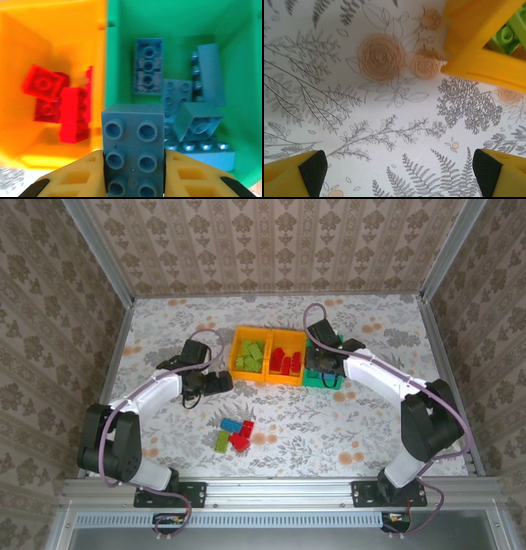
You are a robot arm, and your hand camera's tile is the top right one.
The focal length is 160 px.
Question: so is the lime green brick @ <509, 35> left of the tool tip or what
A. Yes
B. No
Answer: B. No

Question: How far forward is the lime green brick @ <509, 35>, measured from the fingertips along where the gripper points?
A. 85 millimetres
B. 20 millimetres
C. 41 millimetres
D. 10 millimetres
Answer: A. 85 millimetres

